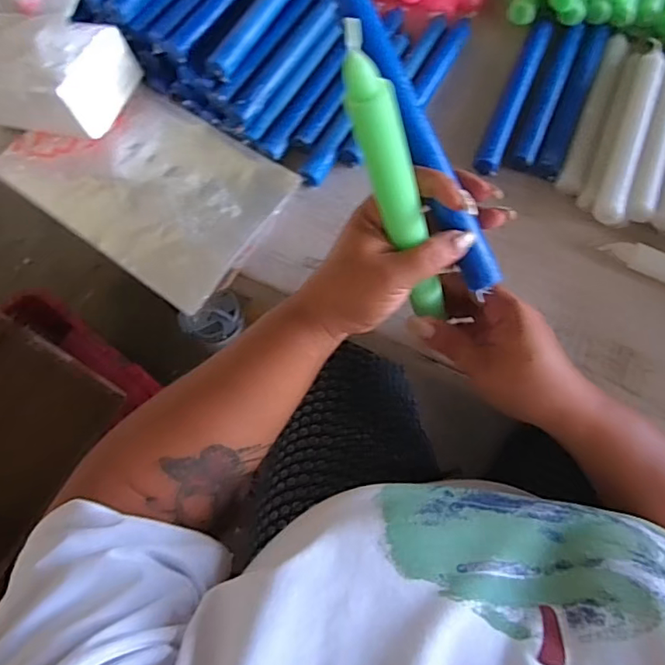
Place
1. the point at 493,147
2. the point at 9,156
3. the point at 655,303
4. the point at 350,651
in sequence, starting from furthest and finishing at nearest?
the point at 9,156
the point at 493,147
the point at 655,303
the point at 350,651

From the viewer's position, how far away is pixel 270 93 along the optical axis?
0.479 m

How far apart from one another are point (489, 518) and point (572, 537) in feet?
0.141

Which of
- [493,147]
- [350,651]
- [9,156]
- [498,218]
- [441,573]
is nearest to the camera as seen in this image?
[350,651]

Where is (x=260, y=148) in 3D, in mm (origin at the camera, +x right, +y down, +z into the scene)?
(-65, -172, 480)

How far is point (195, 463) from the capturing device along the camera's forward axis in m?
0.338

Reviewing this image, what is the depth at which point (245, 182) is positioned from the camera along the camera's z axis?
47.4 centimetres

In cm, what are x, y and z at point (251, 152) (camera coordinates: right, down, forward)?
(-7.4, -16.9, 48.2)

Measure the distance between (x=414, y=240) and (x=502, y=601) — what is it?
7.43 inches

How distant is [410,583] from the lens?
248 mm

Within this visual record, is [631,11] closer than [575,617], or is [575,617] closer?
[575,617]

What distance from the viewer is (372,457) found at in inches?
22.21

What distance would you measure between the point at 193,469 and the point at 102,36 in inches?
15.25

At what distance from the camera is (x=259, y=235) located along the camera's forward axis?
46.1 centimetres

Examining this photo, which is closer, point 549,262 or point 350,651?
point 350,651

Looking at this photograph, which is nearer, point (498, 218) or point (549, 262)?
point (498, 218)

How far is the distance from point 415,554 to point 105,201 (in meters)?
0.398

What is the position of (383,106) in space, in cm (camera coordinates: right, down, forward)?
(2.5, -11.1, 24.6)

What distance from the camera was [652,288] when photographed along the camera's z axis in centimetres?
41.1

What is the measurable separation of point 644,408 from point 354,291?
24.7cm

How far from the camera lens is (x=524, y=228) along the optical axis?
0.443 m

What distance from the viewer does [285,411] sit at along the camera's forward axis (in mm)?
355

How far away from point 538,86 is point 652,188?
0.150m
